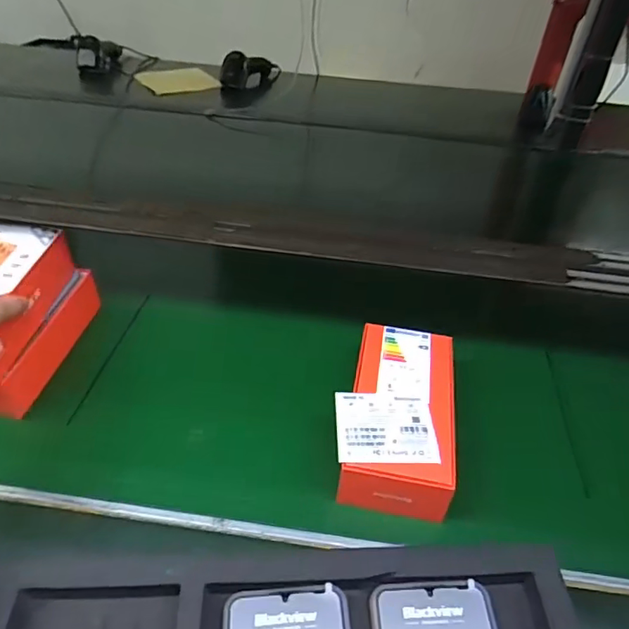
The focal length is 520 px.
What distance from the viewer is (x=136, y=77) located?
1.32m

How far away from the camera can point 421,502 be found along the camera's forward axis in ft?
1.40

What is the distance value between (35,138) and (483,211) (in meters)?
1.23

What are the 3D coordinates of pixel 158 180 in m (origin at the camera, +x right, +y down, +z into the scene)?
(-0.395, -0.339, 1.311)

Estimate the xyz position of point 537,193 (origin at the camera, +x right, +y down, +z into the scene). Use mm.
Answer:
(535, -290, 1244)

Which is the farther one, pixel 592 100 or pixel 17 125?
pixel 17 125

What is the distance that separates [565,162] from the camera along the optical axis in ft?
3.88

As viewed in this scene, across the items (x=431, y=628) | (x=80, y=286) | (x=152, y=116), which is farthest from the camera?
(x=152, y=116)

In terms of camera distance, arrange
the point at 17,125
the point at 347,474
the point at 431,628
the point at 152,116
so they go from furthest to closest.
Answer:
the point at 17,125, the point at 152,116, the point at 347,474, the point at 431,628

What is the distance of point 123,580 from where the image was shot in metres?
0.34

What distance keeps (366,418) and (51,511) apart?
275 millimetres

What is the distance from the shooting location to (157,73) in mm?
1318

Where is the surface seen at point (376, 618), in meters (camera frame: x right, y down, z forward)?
(0.039, 0.195, 0.332)

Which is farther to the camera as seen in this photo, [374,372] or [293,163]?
[293,163]

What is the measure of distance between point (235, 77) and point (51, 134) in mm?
521

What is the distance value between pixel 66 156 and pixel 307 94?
0.70 m

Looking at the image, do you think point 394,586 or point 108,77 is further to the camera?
point 108,77

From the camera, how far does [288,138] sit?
1.25m

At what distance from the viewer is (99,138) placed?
4.580ft

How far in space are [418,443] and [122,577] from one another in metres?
0.24

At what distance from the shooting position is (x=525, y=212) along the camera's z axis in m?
1.27

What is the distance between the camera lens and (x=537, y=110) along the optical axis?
4.052 feet

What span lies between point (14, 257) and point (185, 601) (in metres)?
0.37
